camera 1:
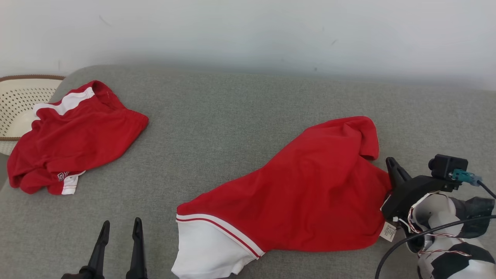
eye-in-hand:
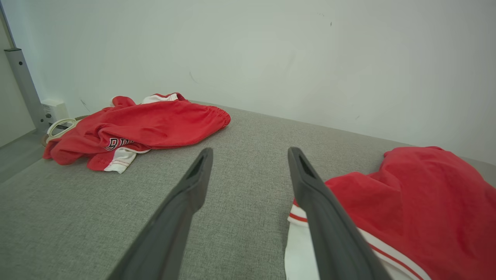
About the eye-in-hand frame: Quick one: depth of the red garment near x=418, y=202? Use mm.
211 mm
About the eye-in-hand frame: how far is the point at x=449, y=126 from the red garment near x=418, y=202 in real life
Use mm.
587 mm
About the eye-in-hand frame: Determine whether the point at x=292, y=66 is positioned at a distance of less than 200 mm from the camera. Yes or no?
no
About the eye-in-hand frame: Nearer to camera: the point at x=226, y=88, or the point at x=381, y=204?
the point at x=381, y=204
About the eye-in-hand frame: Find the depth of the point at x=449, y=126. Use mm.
574 mm
